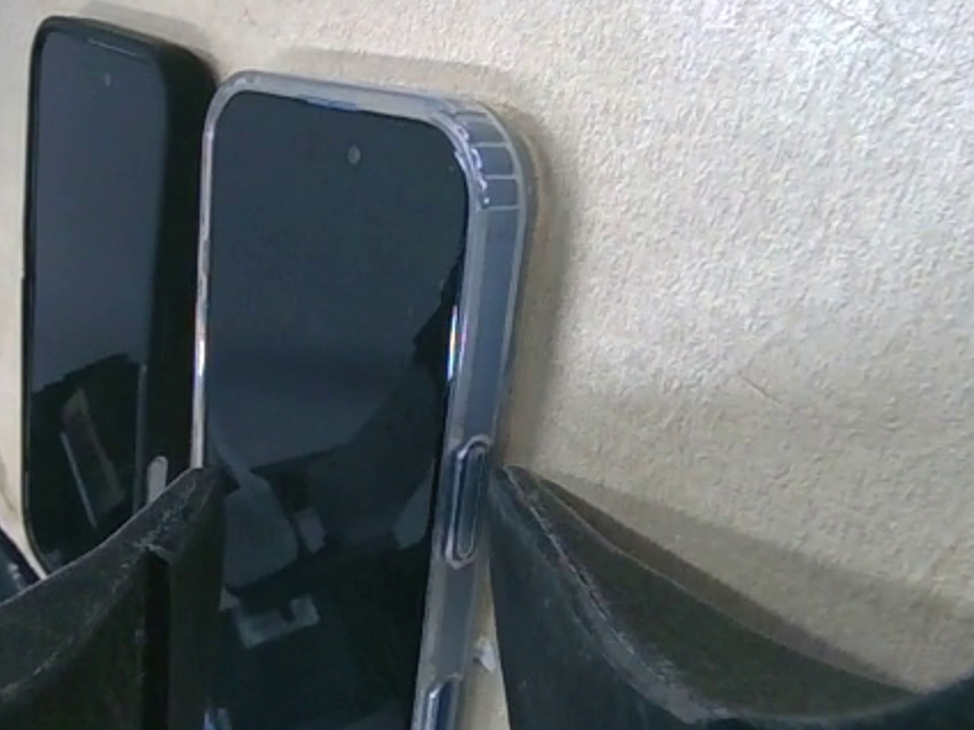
The distance separating the phone at pixel (366, 184) from the fingertips is 0.046 m.
